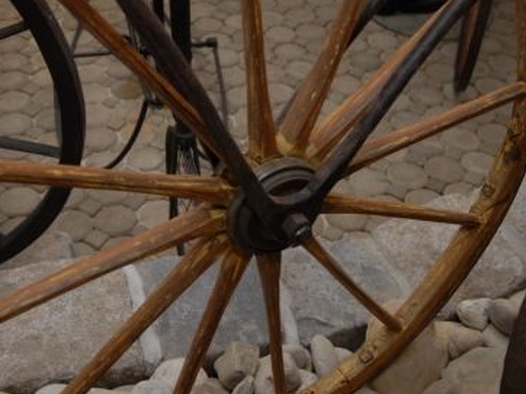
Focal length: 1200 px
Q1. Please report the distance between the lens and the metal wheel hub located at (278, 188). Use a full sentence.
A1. Looking through the camera, the metal wheel hub located at (278, 188) is about 127.2 cm away.

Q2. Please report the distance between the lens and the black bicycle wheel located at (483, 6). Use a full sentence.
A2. Looking through the camera, the black bicycle wheel located at (483, 6) is about 215.3 cm away.

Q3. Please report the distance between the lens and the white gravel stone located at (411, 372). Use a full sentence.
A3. Looking through the camera, the white gravel stone located at (411, 372) is about 150.2 cm away.

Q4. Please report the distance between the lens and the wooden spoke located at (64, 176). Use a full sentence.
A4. Looking through the camera, the wooden spoke located at (64, 176) is about 118.1 cm away.

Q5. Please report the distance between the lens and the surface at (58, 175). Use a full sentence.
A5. Looking through the camera, the surface at (58, 175) is about 117.9 cm away.

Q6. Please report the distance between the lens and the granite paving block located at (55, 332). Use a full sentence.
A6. Looking through the camera, the granite paving block located at (55, 332) is about 149.1 cm away.

